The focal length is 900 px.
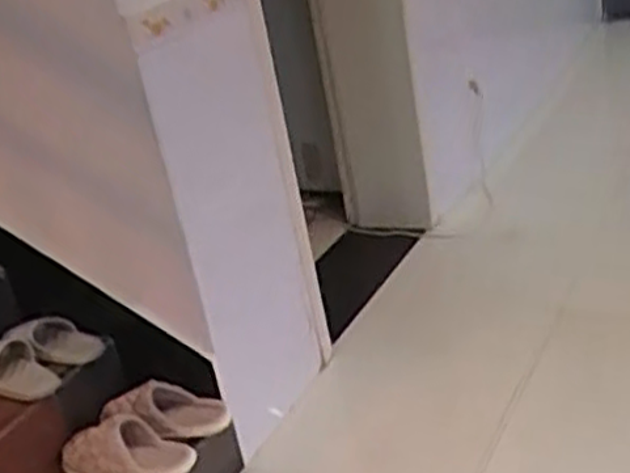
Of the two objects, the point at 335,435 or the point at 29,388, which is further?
the point at 335,435

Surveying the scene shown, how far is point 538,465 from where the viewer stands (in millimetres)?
2007

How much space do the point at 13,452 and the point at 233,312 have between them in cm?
59.6

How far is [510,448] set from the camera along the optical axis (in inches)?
81.17

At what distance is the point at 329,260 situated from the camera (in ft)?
9.738

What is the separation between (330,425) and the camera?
217.3cm

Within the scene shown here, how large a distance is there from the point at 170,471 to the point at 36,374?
369mm

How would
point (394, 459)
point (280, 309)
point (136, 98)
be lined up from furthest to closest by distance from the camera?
1. point (280, 309)
2. point (394, 459)
3. point (136, 98)

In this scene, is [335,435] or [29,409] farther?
[335,435]

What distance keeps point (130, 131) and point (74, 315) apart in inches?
17.78

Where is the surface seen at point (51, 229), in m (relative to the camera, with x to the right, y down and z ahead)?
(-0.560, -0.013, 1.945)

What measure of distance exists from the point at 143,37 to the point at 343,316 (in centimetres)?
130.3

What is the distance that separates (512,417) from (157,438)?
0.891 meters

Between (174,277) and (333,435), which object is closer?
(174,277)

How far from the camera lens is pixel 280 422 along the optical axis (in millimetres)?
2224

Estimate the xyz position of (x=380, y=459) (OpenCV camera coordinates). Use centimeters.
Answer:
(14.7, 50.0, 200.6)

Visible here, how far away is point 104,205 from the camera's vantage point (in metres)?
1.877

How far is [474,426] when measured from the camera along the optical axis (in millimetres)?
2176

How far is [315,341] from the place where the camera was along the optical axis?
2.336 meters

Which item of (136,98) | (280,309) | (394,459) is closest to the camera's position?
(136,98)

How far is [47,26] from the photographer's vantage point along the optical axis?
181.7 cm

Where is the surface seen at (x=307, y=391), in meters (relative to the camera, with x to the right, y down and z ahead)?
(-0.020, 0.396, 2.301)

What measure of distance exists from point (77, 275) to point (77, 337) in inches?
5.30
